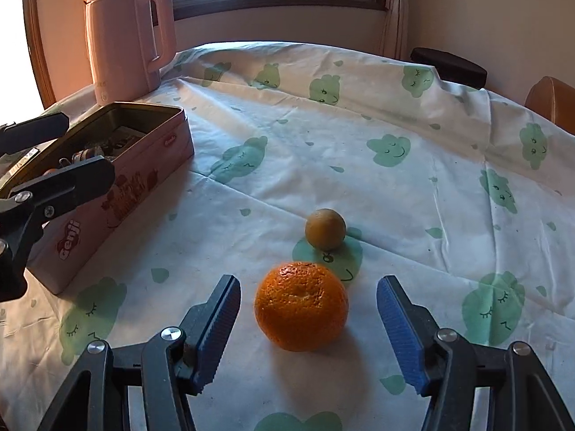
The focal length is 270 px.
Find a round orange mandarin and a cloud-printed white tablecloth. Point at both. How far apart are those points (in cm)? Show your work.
Round orange mandarin: pixel (302, 305), depth: about 11.3 cm
Cloud-printed white tablecloth: pixel (393, 196), depth: about 21.3 cm
Offset across the image: about 8.8 cm
Depth offset = 21.3 - 11.3 = 10.0 cm
Distance = sqrt(offset across the image^2 + depth offset^2) = sqrt(8.8^2 + 10.0^2) = 13.3 cm
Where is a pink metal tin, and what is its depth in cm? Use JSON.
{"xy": [117, 187], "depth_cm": 17.3}
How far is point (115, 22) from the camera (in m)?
0.277
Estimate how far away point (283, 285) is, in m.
0.120
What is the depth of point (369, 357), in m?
0.124
